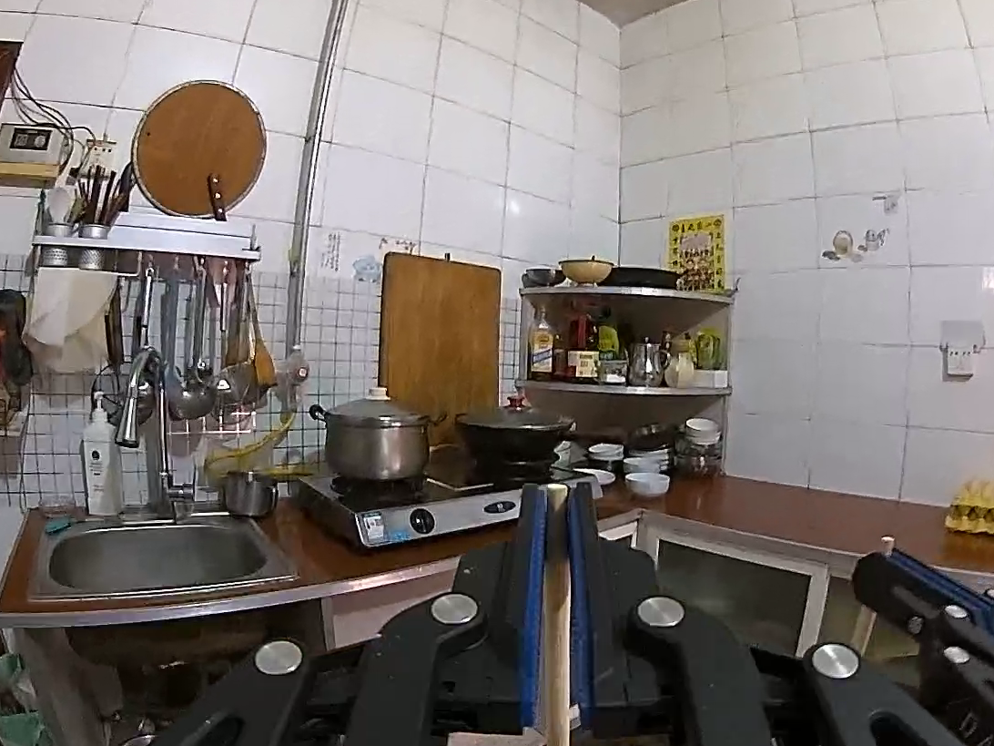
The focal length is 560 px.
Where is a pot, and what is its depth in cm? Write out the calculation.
Pixel: (375, 438)
Edge pixels: (367, 397), (390, 481)
Span in the image = √((390 - 367)² + (481 - 397)²) = 87 px
True span ≈ 19.0 cm
Depth = focal length · true span / span in the image = 560 · 19.0 / 87 = 122.3 cm
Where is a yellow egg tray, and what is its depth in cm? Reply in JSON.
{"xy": [988, 505], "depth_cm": 107.8}
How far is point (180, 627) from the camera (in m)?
0.739
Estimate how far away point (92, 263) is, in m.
0.918
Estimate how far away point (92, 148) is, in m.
0.914
